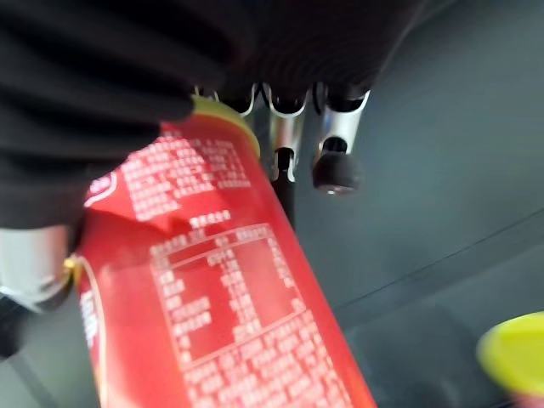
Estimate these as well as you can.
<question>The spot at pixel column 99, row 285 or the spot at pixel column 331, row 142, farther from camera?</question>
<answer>spot at pixel column 331, row 142</answer>
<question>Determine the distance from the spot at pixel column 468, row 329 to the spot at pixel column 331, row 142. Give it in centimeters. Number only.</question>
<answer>37</answer>
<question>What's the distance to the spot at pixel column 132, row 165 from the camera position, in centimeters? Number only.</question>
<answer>8</answer>
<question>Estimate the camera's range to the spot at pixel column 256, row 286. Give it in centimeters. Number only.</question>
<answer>7</answer>
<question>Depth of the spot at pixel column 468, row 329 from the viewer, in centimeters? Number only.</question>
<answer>35</answer>
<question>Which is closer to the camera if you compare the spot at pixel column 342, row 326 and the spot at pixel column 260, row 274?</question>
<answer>spot at pixel column 260, row 274</answer>
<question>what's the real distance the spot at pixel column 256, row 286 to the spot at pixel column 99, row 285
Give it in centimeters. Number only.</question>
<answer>4</answer>
